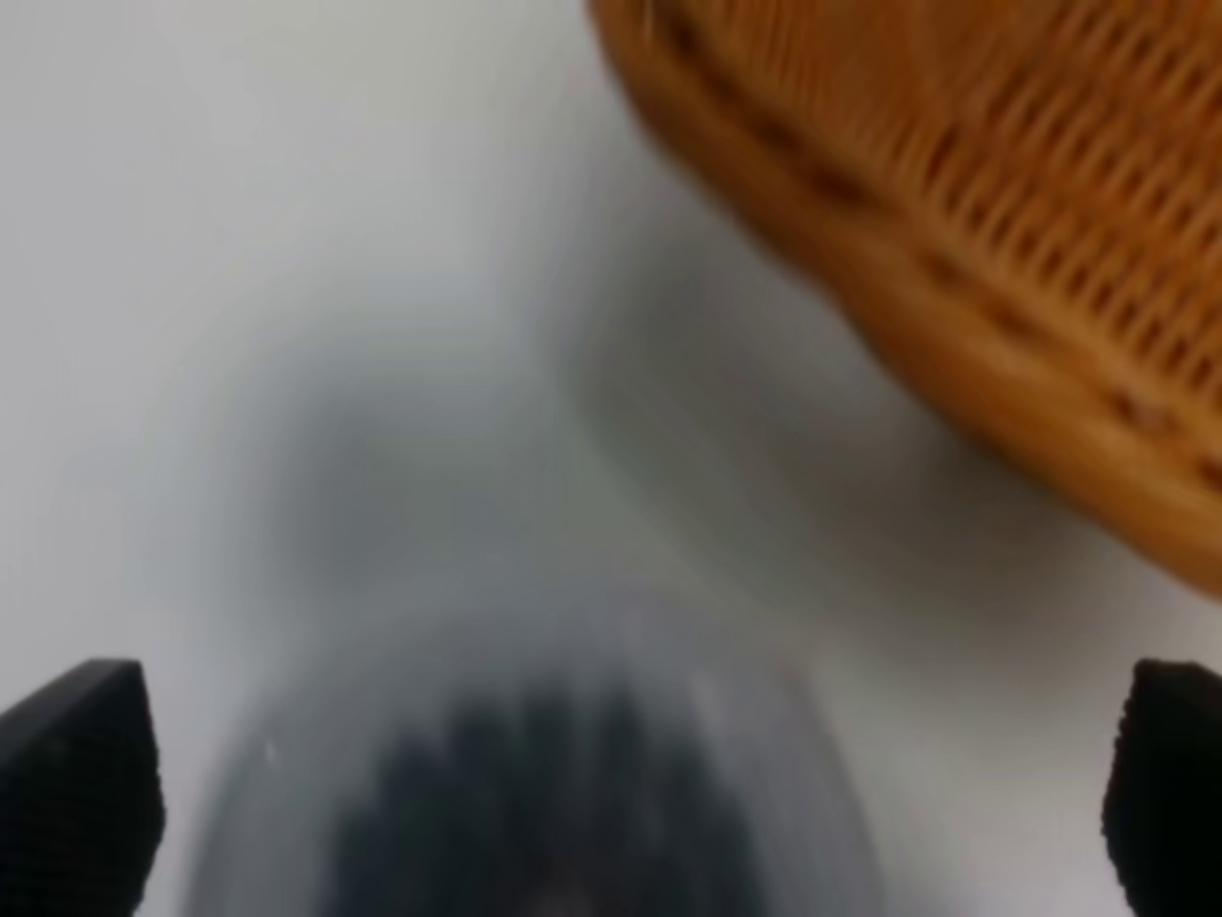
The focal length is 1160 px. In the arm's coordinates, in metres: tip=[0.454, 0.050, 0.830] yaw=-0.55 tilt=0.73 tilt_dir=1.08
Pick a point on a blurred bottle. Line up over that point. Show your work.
Blurred bottle: pixel (537, 767)
Spot straight below the gripper: (635, 797)
Error right in the image ≈ -0.018 m
Error up in the image ≈ 0.005 m
Image right, in the arm's axes = (cos(yaw), sin(yaw)) = (cos(-0.55), sin(-0.55)) = (0.853, -0.523)
Image up, in the arm's axes = (-sin(yaw), cos(yaw)) = (0.523, 0.853)
Move = error right × image right + error up × image up = -0.018 × (0.853, -0.523) + 0.005 × (0.523, 0.853) = (-0.013, 0.014) m
Goal = tip + move = (0.454, 0.050) + (-0.013, 0.014) = (0.441, 0.064) m
Distance to move = √((-0.013)² + 0.014²) = 0.019 m
Lined up already (within 0.02 m)? 0.019 < 0.02, so yes
